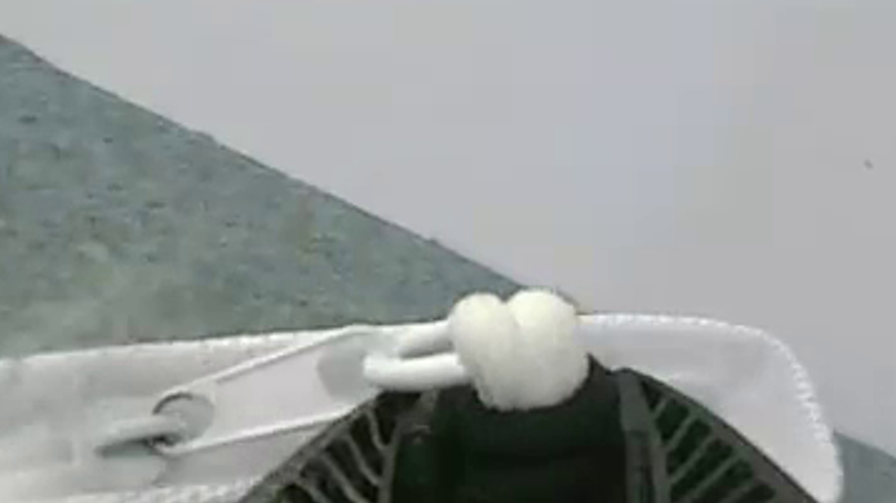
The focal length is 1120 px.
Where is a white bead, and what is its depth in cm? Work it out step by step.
Pixel: (516, 346)
Edge pixels: (460, 354), (582, 347)
Span in pixels = √((582 − 460)² + (354 − 347)²) = 122 px
Actual span ≈ 1.4 cm
Depth = focal length × actual span / span in pixels = 1120 × 1.4 / 122 = 12.9 cm
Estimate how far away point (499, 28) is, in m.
0.535
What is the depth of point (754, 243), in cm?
54.5
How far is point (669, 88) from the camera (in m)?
0.524
